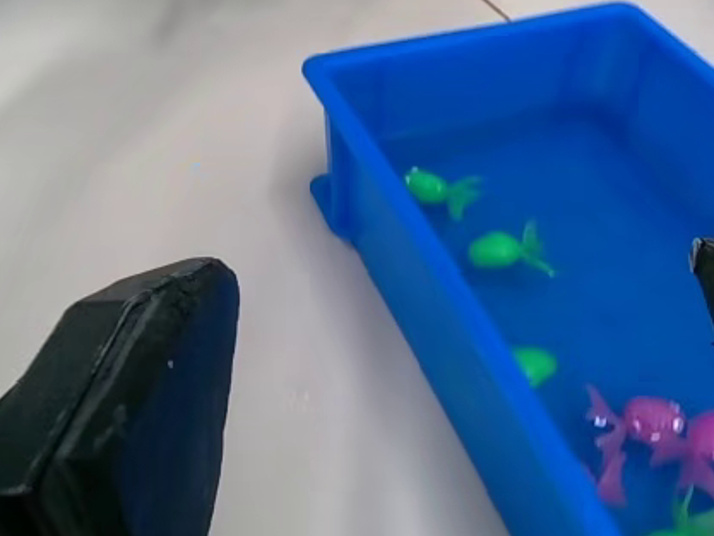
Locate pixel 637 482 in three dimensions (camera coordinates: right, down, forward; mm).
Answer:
(100, 76, 232)

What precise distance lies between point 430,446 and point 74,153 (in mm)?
250

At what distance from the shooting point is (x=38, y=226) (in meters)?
0.34

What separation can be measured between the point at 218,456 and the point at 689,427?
0.687 ft

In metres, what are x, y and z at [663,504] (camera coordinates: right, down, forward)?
(0.107, 0.083, 0.227)

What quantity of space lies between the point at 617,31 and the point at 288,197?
7.21 inches

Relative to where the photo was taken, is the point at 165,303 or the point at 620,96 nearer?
the point at 165,303

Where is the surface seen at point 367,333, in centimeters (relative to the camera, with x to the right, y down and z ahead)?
(0.5, 2.8, 28.9)

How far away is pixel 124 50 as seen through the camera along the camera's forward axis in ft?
1.41

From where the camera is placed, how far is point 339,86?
281 mm

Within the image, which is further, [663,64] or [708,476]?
[663,64]

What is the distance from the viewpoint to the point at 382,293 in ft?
0.97

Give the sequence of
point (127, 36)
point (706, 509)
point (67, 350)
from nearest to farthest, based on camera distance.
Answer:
point (67, 350)
point (706, 509)
point (127, 36)

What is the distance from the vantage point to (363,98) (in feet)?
0.95

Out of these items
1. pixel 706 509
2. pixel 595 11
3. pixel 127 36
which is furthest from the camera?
pixel 127 36

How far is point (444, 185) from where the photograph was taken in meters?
0.32

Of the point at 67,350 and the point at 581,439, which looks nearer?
the point at 67,350

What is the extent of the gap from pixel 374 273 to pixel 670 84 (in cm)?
17.7

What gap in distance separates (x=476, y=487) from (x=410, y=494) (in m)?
0.03

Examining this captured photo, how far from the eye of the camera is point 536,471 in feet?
0.61

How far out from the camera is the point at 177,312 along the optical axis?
0.252 feet

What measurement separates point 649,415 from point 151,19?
1.286 ft

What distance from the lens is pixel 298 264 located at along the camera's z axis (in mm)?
313
